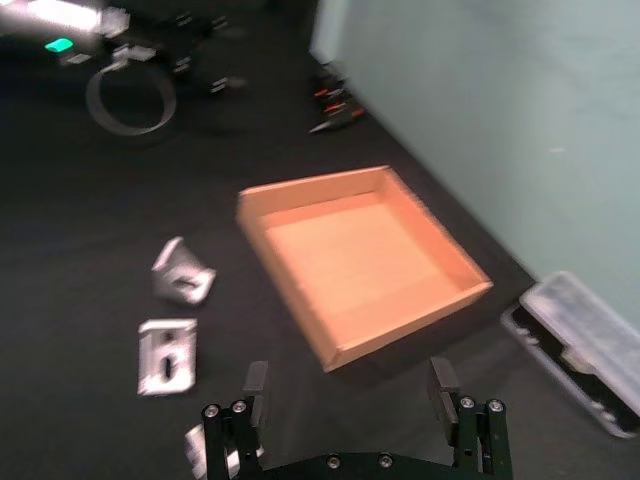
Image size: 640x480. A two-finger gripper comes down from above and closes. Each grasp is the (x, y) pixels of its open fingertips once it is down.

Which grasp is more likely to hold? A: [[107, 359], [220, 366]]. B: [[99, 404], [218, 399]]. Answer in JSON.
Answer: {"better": "A", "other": "slips"}

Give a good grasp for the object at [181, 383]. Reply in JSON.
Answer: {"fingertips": [[109, 353], [220, 353]]}

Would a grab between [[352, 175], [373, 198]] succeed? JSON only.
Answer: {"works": false, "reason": "off_balance"}

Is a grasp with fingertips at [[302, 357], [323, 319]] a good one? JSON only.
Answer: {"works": true}

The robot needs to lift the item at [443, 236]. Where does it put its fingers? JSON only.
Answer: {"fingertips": [[410, 312], [429, 337]]}

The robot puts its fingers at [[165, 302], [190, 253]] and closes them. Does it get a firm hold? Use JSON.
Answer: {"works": true}

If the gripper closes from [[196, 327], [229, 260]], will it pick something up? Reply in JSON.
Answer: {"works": false, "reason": "slips"}

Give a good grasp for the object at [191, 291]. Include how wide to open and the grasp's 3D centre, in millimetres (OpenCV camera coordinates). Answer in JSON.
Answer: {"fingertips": [[142, 261], [213, 289]], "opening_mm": 69, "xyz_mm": [-128, 32, 355]}

